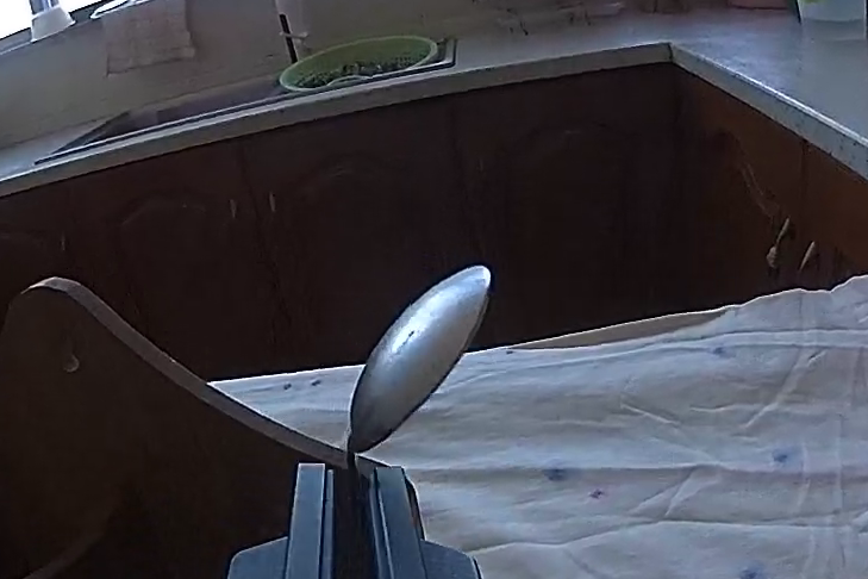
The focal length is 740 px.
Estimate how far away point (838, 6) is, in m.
0.799
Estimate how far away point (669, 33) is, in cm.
105.4
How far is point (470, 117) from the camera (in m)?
1.110
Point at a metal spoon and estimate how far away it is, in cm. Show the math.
Pixel: (418, 352)
Endpoints: (382, 337), (439, 384)
Size in pixels = √((439 - 382)² + (384 - 337)²) = 74 px
Real size ≈ 1.2 cm
Distance = focal length × real size / size in pixels = 740 × 1.2 / 74 = 12.0 cm
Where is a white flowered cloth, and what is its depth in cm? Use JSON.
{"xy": [848, 497], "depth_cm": 24.5}
